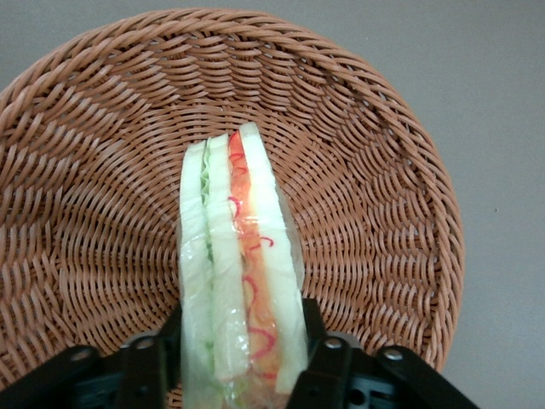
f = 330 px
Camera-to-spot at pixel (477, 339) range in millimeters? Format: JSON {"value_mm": 260}
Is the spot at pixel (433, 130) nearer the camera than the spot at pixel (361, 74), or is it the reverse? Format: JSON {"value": "spot at pixel (361, 74)"}
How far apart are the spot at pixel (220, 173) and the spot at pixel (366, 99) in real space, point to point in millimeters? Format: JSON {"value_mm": 94}
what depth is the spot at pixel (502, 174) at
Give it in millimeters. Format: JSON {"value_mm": 258}
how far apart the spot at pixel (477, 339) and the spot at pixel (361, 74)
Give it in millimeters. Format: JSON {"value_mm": 224}
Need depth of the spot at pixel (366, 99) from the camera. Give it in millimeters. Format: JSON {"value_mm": 186}
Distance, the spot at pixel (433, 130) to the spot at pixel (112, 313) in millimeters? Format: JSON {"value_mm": 267}
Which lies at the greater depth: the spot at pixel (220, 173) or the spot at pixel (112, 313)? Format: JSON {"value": "spot at pixel (112, 313)"}
